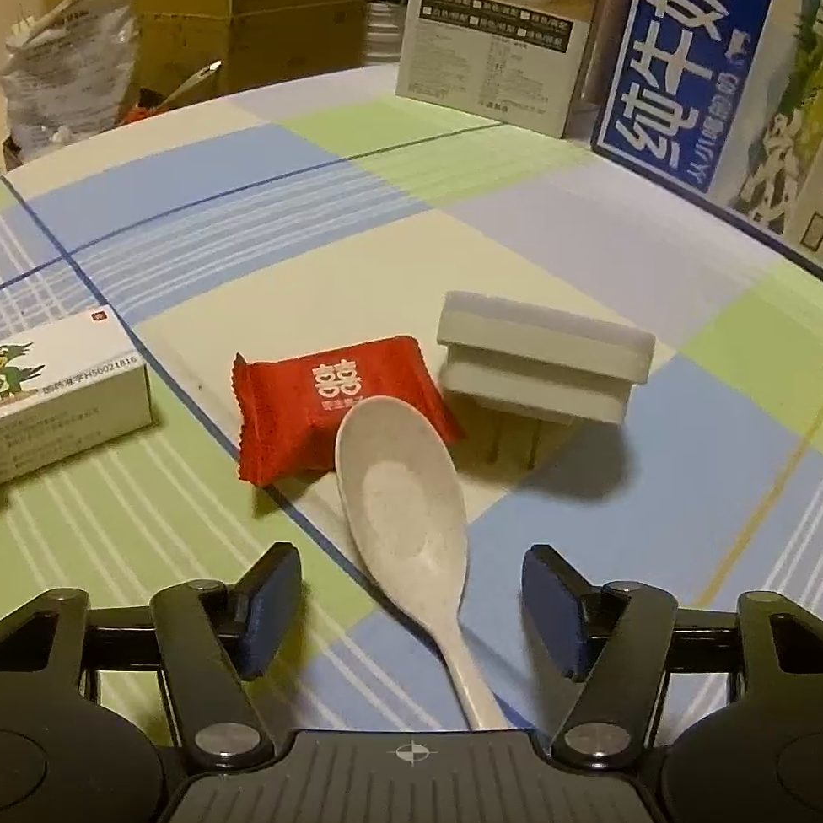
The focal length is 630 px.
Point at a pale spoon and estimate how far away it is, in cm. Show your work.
Position in the image: (405, 496)
Opposite edges: (367, 578), (468, 554)
Apparent size = sqrt((468 - 367)**2 + (578 - 554)**2) = 104 px
Real size ~ 2.9 cm
Depth = focal length * real size / apparent size = 630 * 2.9 / 104 = 17.6 cm
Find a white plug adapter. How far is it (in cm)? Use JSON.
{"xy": [541, 363], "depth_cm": 17.2}
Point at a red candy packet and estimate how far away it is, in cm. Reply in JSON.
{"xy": [337, 406], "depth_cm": 18.5}
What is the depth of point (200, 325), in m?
0.235
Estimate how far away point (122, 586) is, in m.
0.156
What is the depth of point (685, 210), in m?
0.371
